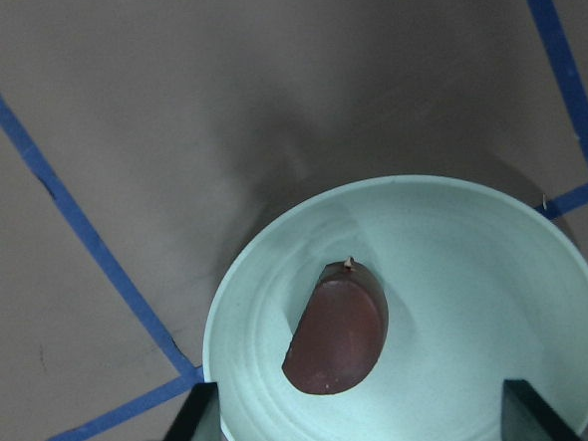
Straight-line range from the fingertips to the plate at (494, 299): 11.2 centimeters.
